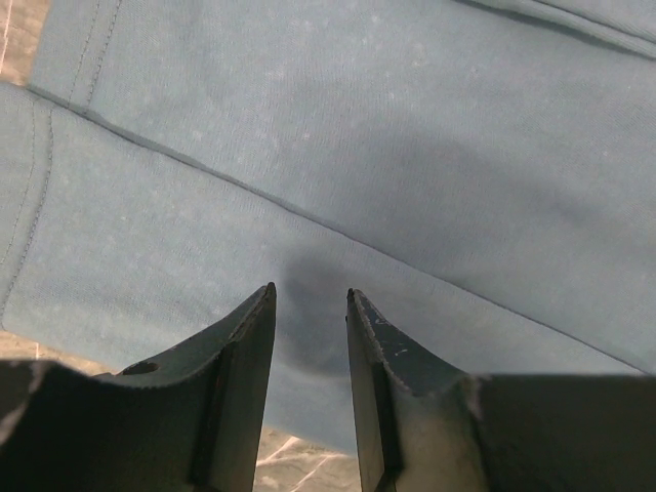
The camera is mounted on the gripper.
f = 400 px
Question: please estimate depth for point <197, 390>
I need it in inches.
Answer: 2.5 inches

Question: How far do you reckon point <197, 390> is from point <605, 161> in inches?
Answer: 6.7 inches

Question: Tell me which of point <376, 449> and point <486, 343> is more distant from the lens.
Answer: Point <486, 343>

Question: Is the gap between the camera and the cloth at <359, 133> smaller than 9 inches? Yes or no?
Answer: Yes

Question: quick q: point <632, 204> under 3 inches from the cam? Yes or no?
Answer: No

